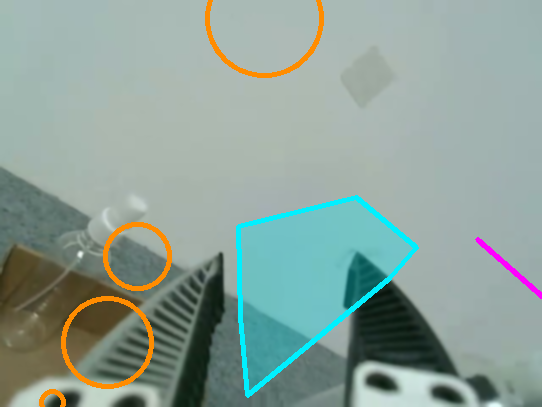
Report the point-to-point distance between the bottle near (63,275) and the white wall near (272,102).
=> About 323 mm apart.
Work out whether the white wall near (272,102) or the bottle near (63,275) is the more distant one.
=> The white wall is further.
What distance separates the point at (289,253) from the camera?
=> The depth is 630 mm.
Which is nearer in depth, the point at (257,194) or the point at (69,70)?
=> The point at (69,70) is closer to the camera.
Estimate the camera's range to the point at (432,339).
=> Approximately 92 mm.
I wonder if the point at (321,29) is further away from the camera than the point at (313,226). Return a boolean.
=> false
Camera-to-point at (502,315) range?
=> It's roughly 788 mm from the lens.
